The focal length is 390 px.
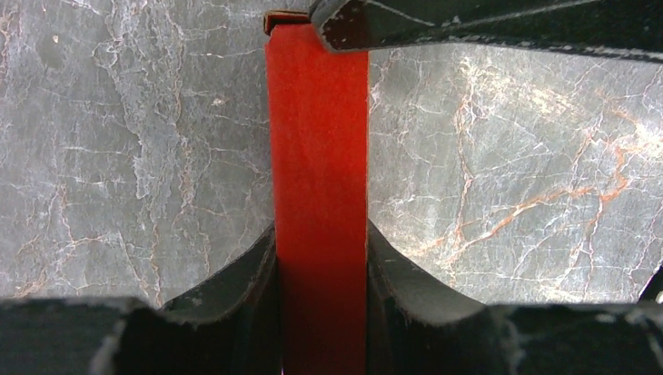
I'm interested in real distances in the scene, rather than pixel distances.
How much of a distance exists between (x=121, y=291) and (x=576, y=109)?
0.762 feet

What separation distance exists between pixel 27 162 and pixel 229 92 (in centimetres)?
10.1

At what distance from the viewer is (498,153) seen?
178mm

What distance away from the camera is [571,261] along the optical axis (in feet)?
0.629

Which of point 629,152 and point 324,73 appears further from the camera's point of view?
point 629,152

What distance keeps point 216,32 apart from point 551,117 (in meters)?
0.151

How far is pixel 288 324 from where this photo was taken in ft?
0.348

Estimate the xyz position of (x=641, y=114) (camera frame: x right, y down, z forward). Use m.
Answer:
(0.138, -0.032, 0.173)

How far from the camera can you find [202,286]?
86 millimetres

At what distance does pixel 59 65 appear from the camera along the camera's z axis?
0.551ft

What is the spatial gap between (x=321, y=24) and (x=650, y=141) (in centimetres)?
17.5

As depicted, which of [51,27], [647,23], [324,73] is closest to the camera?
[647,23]

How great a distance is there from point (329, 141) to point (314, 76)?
15 millimetres

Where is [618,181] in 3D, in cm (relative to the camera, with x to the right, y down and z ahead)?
(13.2, -0.3, 18.1)

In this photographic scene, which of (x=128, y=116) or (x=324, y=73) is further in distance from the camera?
(x=128, y=116)

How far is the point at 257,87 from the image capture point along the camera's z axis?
0.559ft

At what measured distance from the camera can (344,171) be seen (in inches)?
3.79

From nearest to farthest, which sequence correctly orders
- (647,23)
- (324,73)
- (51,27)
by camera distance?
(647,23) → (324,73) → (51,27)

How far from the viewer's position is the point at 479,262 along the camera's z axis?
192 mm

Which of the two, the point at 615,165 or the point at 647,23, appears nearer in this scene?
the point at 647,23

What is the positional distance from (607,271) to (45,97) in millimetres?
276

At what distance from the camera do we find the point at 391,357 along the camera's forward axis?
0.067 metres

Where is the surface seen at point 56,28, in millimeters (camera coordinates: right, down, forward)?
(-118, -68, 164)
